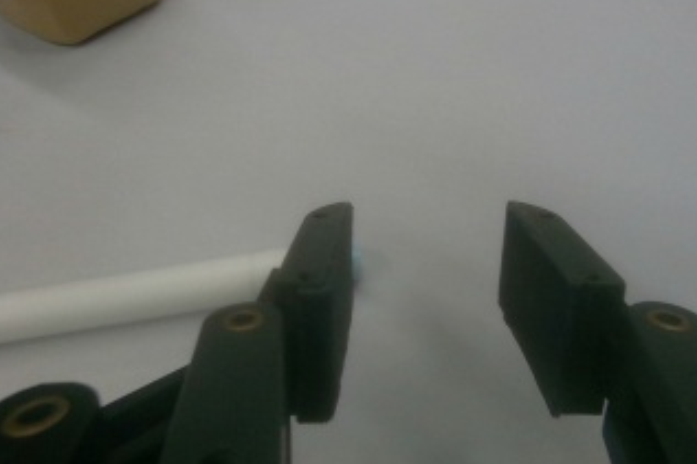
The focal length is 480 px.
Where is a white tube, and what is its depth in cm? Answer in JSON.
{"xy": [18, 315], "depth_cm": 12.7}
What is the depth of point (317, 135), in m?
0.169
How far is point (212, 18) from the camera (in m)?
0.207
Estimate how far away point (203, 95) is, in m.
0.180
